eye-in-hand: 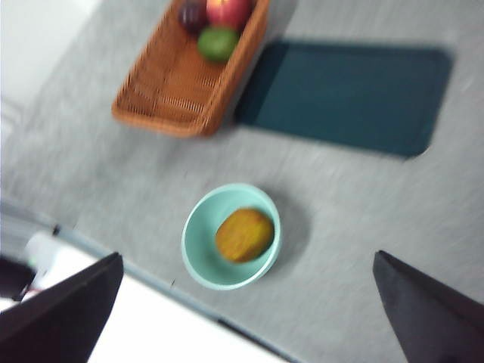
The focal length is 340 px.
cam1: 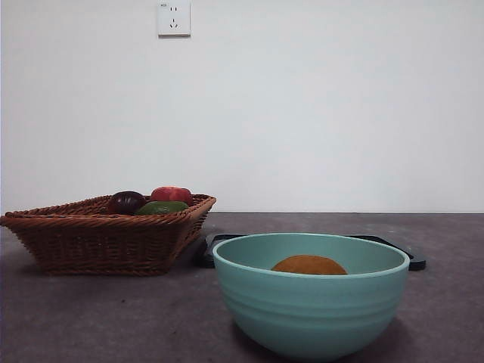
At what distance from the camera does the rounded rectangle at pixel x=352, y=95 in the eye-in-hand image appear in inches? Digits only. 17.7
